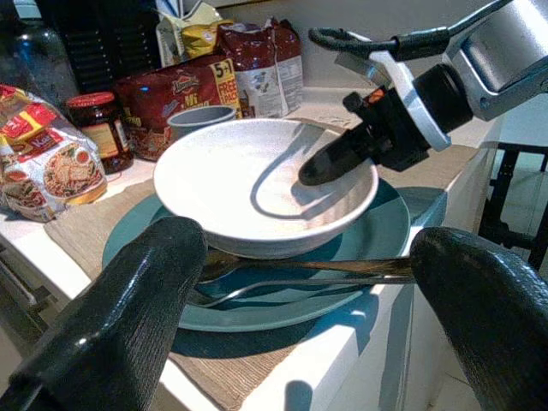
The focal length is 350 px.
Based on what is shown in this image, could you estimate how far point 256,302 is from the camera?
22.7cm

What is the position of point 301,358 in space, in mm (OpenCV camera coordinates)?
(15, 88, 204)

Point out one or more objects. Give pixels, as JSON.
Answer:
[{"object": "cutlery", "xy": [338, 266]}]

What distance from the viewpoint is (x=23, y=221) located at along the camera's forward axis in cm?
40.5

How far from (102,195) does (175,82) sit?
7.44 inches

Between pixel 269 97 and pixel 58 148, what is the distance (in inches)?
13.73

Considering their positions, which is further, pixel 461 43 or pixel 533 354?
pixel 461 43

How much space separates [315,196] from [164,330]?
22.9 cm

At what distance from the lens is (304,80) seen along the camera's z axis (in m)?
0.704

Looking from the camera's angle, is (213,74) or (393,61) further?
(213,74)

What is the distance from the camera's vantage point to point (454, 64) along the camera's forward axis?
224 mm

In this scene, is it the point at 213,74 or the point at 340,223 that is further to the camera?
the point at 213,74

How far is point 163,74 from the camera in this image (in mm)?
488

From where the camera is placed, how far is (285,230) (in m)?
0.285

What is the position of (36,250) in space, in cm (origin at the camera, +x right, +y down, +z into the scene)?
(-24.0, 4.1, 34.6)

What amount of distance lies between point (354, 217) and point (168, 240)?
0.493ft

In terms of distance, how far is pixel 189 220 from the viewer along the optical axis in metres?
0.094

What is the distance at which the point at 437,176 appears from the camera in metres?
0.383
